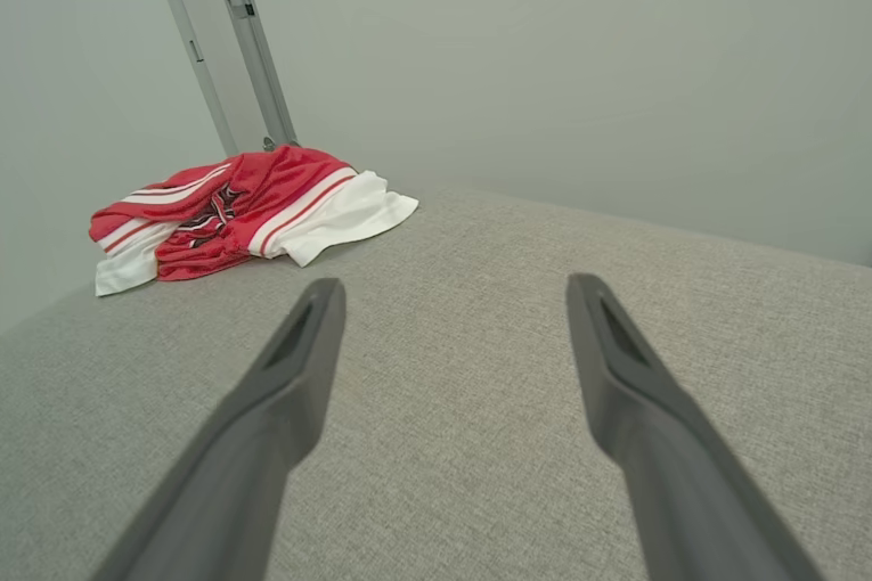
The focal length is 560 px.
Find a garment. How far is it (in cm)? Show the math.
Pixel: (270, 203)
Edge pixels: (90, 235), (391, 191)
Apparent size = sqrt((391 - 90)^2 + (235 - 191)^2) = 304 px
Real size: about 24.1 cm
Depth = focal length * real size / apparent size = 560 * 24.1 / 304 = 44.4 cm
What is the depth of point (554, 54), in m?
0.68
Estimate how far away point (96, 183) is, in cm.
78.0
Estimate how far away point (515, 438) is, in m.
0.26
